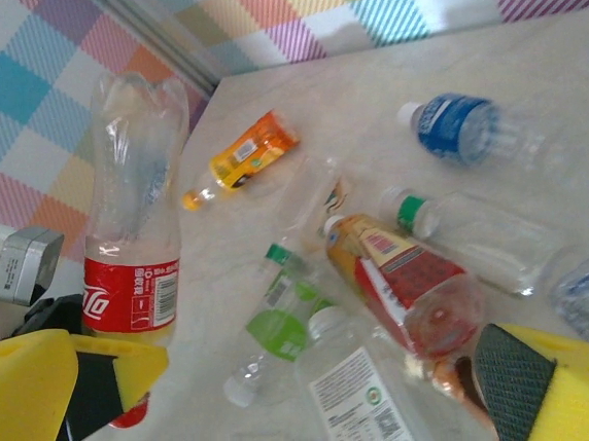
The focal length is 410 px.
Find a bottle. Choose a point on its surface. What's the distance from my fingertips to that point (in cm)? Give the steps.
Where the fingertips would meet: pixel (275, 348), depth ≈ 9.3 cm
Bottle: pixel (270, 137), depth ≈ 55.6 cm
Forward = object depth − fingertip depth = 55.6 − 9.3 = 46.3 cm
Right of the fingertips ≈ 0.0 cm
Down from the fingertips ≈ -11.5 cm
Total distance = √(forward² + right² + down²) = √(46.3² + 0.0² + (-11.5)²) = 47.7 cm
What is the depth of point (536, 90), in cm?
39.4
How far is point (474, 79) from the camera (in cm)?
44.8
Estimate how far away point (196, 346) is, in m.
0.523
